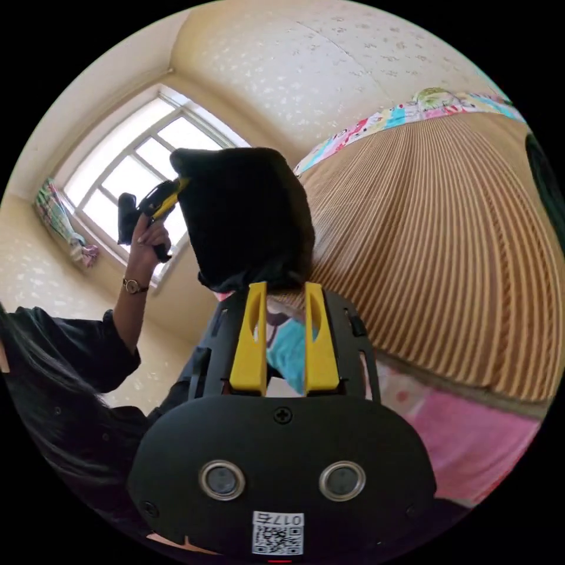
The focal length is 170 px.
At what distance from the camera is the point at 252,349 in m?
0.07

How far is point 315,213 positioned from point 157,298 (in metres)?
1.68

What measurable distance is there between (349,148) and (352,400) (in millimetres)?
896

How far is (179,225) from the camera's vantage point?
4.766ft

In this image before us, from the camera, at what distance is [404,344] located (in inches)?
4.67

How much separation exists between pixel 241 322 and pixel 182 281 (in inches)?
66.42

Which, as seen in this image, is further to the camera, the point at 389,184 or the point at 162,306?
the point at 162,306

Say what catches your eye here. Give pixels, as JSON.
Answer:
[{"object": "hanging black cloth", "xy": [241, 218]}]

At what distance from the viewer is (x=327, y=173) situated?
0.54m

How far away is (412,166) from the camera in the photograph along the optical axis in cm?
22.1

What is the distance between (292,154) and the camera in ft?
5.17

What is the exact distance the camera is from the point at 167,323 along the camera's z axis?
56.94 inches

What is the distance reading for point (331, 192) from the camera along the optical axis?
40.6cm

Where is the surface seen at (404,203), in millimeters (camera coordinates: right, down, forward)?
(186, -131, 195)

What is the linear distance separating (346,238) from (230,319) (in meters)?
0.23

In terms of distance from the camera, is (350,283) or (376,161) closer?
(350,283)

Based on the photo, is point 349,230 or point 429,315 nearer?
point 429,315

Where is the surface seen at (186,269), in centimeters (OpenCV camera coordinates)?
(-96.3, -18.6, 145.3)
